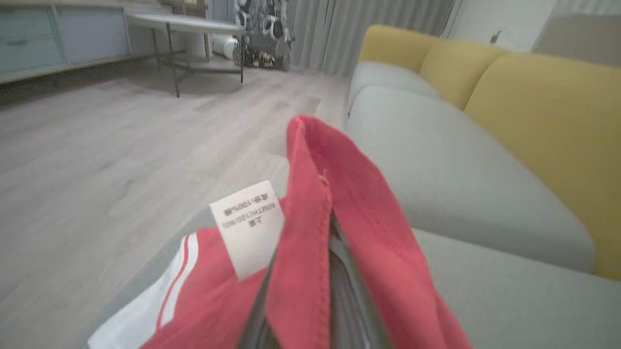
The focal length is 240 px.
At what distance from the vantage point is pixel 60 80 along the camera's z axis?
5.081 ft

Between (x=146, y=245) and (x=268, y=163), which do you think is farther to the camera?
(x=268, y=163)

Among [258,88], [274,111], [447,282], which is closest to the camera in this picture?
[447,282]

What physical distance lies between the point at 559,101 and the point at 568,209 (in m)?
0.39

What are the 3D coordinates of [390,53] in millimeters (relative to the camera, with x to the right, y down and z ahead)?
(808, -1331, 2367)

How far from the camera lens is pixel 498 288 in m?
0.28

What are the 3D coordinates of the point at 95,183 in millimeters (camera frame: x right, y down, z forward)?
(-777, -5, 830)

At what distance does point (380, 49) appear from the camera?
2.39 metres

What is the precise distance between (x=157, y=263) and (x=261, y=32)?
127.73 inches

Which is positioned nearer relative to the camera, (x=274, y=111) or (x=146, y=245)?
(x=146, y=245)

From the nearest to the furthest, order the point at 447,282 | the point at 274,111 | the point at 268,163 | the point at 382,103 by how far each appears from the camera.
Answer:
1. the point at 447,282
2. the point at 382,103
3. the point at 268,163
4. the point at 274,111

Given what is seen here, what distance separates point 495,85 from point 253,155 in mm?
1193

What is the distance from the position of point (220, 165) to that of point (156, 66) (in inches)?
72.45

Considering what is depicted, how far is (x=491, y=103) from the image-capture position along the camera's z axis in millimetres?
1084

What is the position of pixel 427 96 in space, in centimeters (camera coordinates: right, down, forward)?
(62.4, -47.3, 125.3)

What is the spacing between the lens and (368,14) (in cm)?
292.4

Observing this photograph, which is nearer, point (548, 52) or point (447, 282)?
point (447, 282)

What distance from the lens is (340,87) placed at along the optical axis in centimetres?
269.5

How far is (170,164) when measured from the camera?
3.269 ft

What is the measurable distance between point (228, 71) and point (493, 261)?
225.9 centimetres

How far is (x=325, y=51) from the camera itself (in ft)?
10.58

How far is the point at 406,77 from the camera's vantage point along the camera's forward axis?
1.81 meters

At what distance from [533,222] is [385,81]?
1.24 meters
